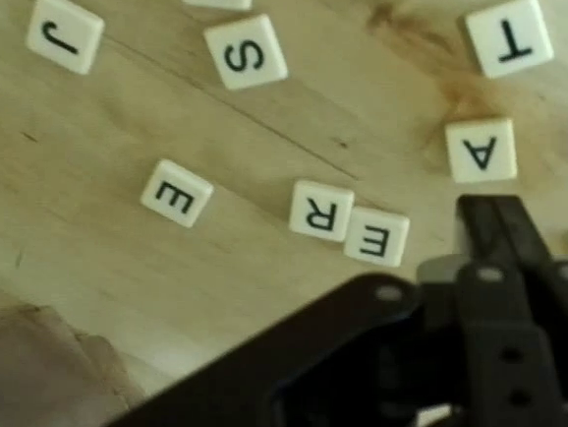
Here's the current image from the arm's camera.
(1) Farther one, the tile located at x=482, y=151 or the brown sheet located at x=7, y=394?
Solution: brown sheet
